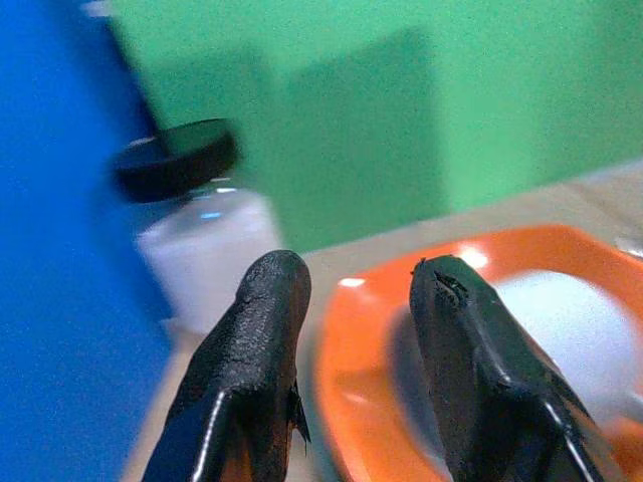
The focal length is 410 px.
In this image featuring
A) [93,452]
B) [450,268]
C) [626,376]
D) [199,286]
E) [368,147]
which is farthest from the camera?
[368,147]

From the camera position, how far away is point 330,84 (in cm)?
33.9

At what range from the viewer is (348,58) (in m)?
0.331

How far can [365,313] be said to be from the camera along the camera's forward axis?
0.245 meters

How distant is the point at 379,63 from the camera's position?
0.336m

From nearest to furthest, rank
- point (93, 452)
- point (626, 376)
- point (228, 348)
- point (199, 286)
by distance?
point (228, 348) → point (626, 376) → point (93, 452) → point (199, 286)

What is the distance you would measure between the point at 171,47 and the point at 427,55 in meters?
0.203

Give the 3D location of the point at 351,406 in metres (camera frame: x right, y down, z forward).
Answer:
(0.013, 0.081, 0.199)

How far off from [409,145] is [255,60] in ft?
0.499

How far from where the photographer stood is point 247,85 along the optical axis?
1.083ft

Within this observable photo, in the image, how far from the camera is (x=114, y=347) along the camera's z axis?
0.891ft

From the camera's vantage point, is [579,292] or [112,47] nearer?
[579,292]

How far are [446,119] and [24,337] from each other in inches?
13.64

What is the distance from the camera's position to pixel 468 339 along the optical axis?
0.067 m

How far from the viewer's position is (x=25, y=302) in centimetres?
21.5

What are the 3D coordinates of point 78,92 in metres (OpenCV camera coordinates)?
(-0.181, -0.108, 0.299)

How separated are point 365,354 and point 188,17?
268mm

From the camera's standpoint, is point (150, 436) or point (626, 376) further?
point (150, 436)

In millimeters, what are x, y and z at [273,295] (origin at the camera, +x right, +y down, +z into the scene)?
(-10, 10, 76)

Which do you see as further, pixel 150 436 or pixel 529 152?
pixel 529 152

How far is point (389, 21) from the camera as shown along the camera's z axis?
1.055ft

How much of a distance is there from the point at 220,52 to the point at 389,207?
0.668 feet

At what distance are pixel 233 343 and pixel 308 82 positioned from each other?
30.8 cm
